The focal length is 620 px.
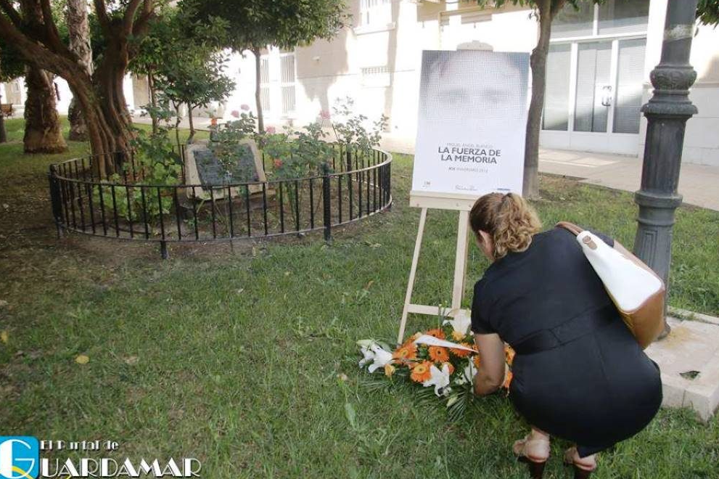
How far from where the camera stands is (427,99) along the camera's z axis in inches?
155

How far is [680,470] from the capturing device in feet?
9.25

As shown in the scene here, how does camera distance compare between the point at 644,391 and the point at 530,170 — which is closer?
the point at 644,391

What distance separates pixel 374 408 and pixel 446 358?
48cm

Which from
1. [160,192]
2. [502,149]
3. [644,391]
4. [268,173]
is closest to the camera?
[644,391]

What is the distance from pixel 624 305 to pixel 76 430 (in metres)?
2.66

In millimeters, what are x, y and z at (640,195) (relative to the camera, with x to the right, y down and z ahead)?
(1623, -254, 3600)

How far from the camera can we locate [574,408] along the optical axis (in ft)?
7.97

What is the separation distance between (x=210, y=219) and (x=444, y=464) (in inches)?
191

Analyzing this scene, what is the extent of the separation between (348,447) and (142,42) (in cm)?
847

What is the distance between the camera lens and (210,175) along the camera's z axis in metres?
7.24

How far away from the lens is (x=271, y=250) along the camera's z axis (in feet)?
19.9

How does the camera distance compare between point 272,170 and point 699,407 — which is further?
point 272,170

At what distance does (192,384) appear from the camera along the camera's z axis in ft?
11.7

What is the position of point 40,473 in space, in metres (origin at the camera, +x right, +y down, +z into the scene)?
(-1.48, 1.09, 2.88)

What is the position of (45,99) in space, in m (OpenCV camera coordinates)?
(-6.58, -2.94, 12.99)

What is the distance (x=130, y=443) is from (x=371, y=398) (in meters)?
1.25

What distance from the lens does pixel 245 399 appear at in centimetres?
341

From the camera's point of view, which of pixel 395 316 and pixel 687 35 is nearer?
pixel 687 35

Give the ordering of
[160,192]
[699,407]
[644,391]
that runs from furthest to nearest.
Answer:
[160,192], [699,407], [644,391]

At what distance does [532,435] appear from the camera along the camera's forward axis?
108 inches

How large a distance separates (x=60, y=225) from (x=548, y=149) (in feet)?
35.2

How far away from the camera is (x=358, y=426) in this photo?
314cm
